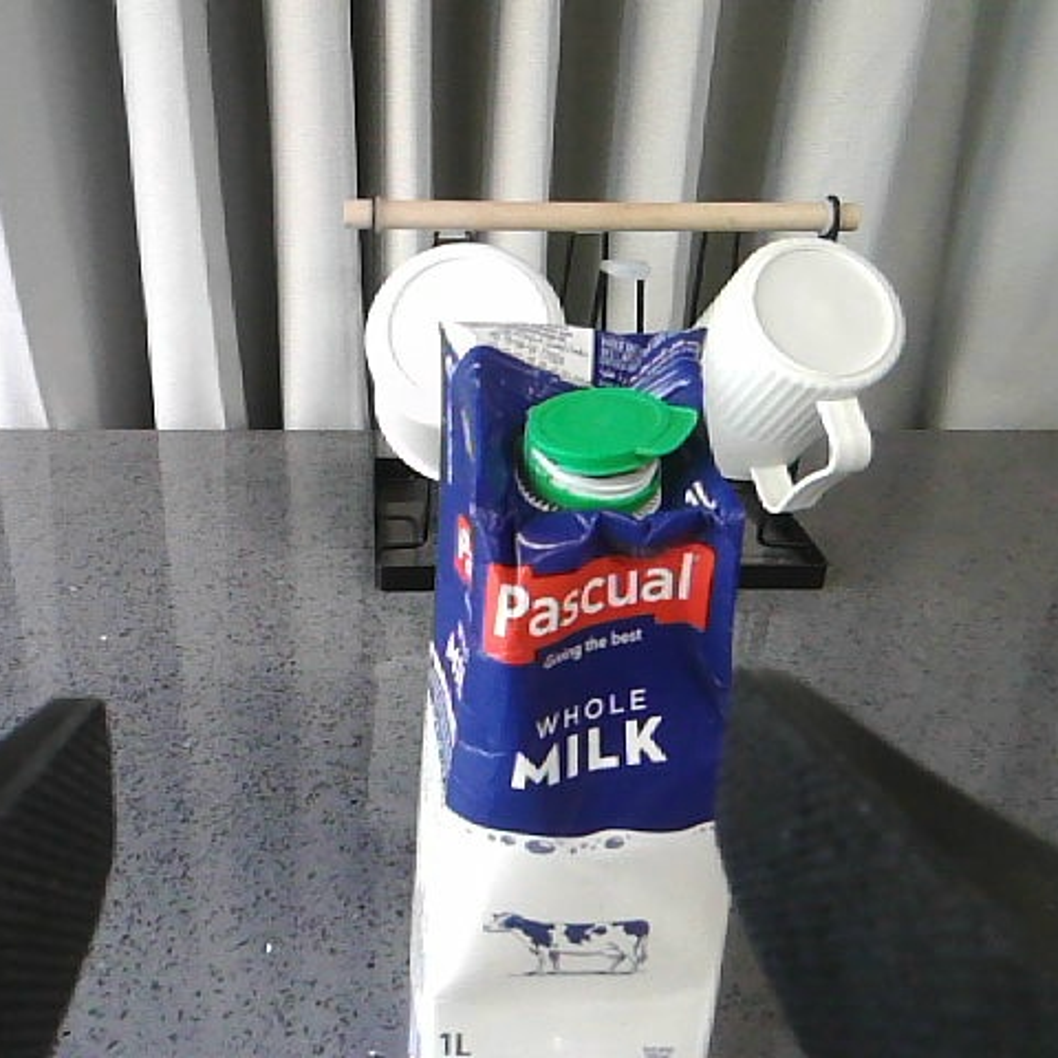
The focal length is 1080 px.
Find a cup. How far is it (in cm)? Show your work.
Position in the image: (805, 329)
Edges: (795, 238), (813, 502)
Span in the image = sqrt((813 - 795)^2 + (502 - 238)^2) = 265 px
Actual span ≈ 11.7 cm
Depth = focal length * actual span / span in the image = 1080 * 11.7 / 265 = 47.7 cm
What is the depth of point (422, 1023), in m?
0.28
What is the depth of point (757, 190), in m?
0.68
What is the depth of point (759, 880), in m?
0.10
